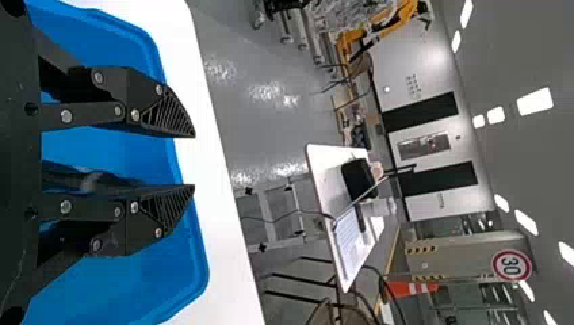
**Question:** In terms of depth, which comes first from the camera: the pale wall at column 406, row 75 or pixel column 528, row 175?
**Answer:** pixel column 528, row 175

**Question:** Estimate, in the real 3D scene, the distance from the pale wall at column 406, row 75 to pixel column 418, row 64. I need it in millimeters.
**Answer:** around 452 mm

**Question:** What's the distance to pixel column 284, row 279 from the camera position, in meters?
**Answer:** around 2.095 m

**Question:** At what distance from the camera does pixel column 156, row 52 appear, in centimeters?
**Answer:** around 35.3 cm

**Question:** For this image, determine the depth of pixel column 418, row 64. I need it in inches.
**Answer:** around 348.6 in

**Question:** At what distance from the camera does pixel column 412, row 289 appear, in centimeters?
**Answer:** around 428.8 cm

